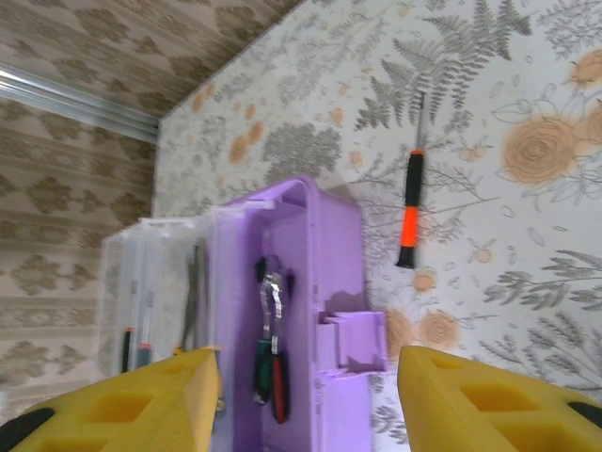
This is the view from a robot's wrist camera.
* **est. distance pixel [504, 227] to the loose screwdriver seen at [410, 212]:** 6.8 cm.
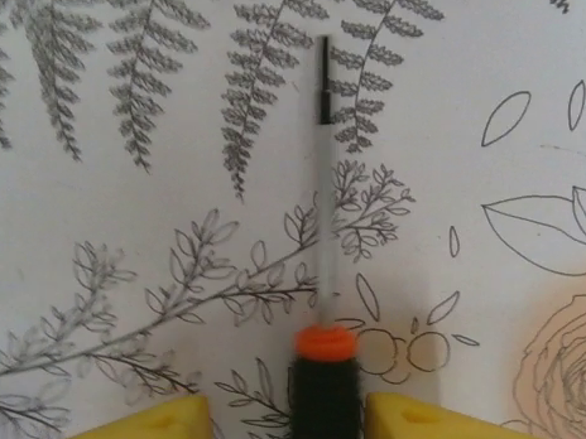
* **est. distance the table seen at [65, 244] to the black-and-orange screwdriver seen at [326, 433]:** 6.0 cm.
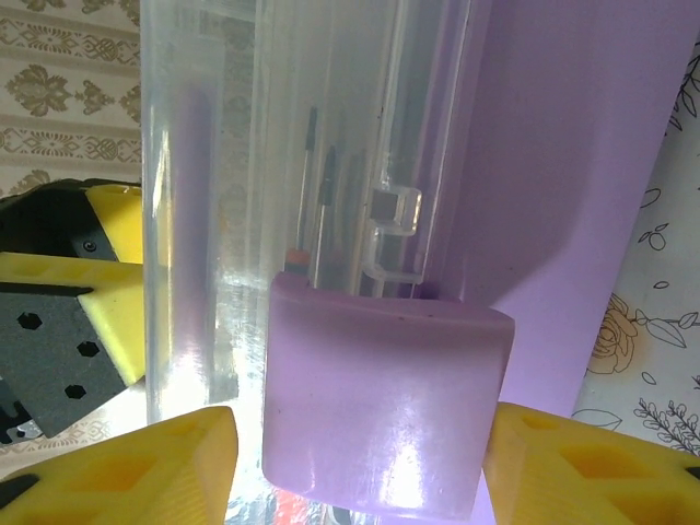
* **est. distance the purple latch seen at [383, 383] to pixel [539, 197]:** 5.9 cm.
